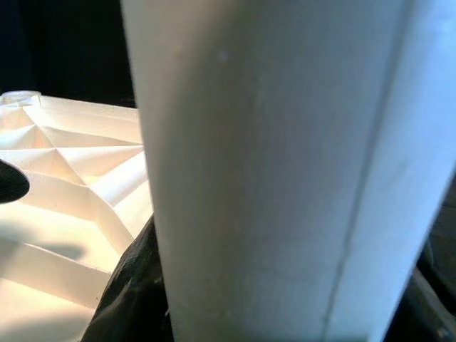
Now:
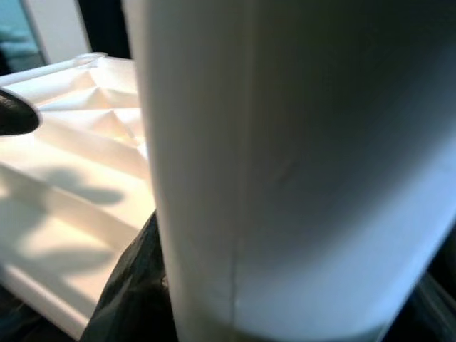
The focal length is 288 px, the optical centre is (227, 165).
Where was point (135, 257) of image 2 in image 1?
on the gripper
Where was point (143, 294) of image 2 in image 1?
on the gripper
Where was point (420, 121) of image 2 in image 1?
out of view
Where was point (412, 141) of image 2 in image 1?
out of view
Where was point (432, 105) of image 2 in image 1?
out of view
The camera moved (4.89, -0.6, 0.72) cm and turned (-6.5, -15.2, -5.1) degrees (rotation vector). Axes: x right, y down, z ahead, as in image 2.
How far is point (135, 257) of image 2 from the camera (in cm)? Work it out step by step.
Same point in image 1: it moves with the camera, so can't triangulate
Depth ≈ 6.3 cm
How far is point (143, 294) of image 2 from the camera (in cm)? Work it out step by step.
Same point in image 1: it moves with the camera, so can't triangulate
Depth ≈ 5.9 cm
